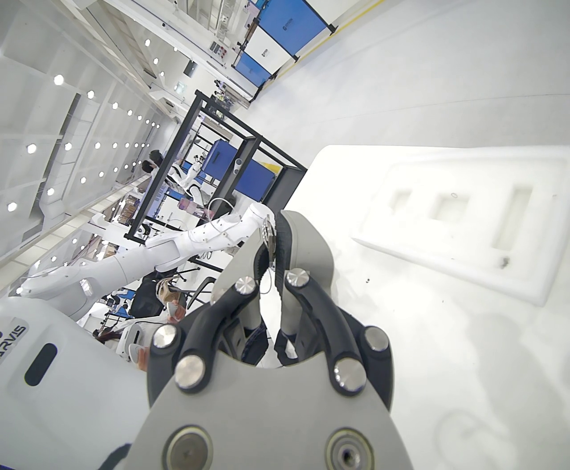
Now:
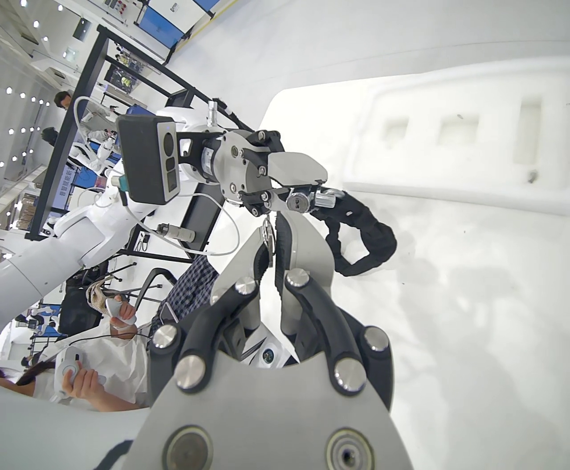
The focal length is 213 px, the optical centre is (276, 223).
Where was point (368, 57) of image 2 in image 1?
[432, 104]
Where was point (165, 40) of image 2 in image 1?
[255, 80]
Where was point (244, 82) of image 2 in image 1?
[313, 121]
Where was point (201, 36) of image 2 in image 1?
[286, 77]
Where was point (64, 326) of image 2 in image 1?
[133, 310]
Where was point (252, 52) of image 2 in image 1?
[325, 94]
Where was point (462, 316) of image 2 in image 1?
[422, 378]
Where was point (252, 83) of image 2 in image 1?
[320, 122]
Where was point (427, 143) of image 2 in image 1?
[422, 215]
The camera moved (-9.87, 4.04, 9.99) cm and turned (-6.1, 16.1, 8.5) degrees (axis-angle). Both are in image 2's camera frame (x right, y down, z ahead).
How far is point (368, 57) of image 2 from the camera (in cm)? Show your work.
Same point in image 1: (432, 104)
Lens distortion: too large to triangulate
Depth by eye ~ 123.2 cm
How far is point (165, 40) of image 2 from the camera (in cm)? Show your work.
Same point in image 1: (255, 80)
Lens distortion: too large to triangulate
Depth by eye ~ 482.3 cm
